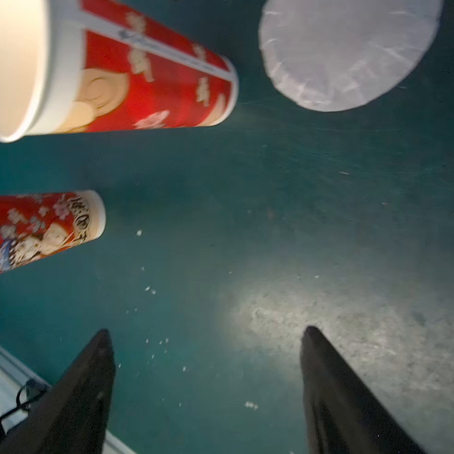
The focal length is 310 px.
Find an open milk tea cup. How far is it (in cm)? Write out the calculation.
Location: (102, 59)
Opposite edges: (51, 134), (127, 5)
Span in the image = √((127 - 51)² + (134 - 5)²) = 150 px
Real span ≈ 7.5 cm
Distance from the camera = focal length · real span / span in the image = 310 · 7.5 / 150 = 15.5 cm
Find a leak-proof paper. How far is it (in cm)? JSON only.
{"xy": [350, 16], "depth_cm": 20.7}
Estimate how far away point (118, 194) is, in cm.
37.2
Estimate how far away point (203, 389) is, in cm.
30.8
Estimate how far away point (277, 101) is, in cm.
24.5
